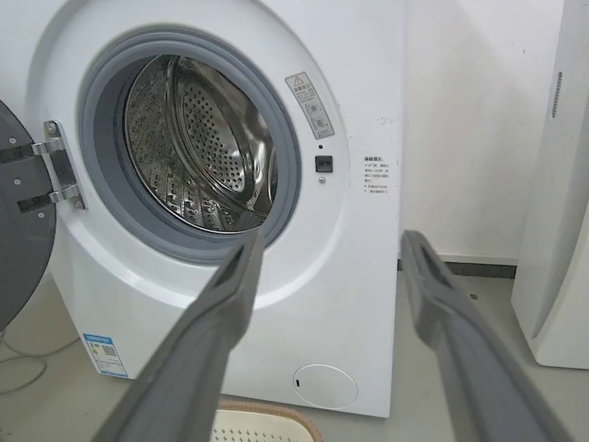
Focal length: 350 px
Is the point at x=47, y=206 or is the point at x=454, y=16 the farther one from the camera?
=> The point at x=454, y=16
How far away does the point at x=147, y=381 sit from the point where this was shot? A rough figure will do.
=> 3 inches
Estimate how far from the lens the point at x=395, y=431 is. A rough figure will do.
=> 24 inches
